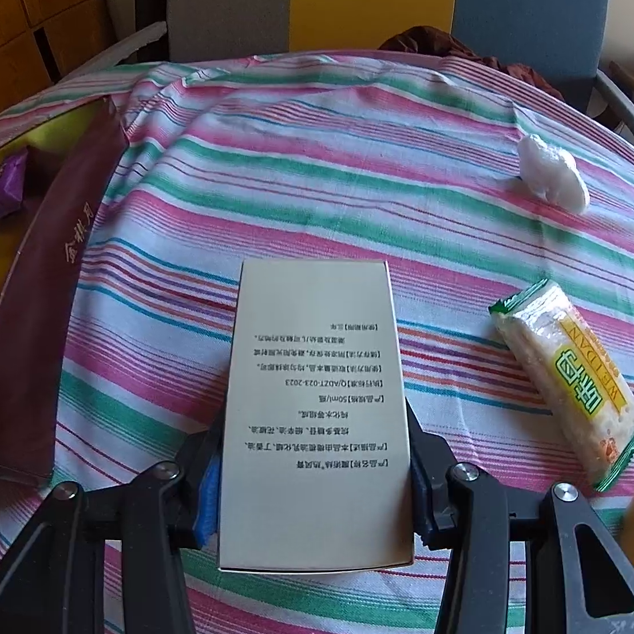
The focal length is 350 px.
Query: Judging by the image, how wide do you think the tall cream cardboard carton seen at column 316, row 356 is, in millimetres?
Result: 50 millimetres
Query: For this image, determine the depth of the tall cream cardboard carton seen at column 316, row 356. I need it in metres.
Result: 0.100 metres
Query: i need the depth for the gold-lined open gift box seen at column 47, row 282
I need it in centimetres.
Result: 13.7 centimetres
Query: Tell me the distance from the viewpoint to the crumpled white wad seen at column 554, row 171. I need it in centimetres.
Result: 18.5 centimetres
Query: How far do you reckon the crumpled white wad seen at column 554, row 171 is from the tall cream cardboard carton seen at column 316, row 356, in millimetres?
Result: 213 millimetres
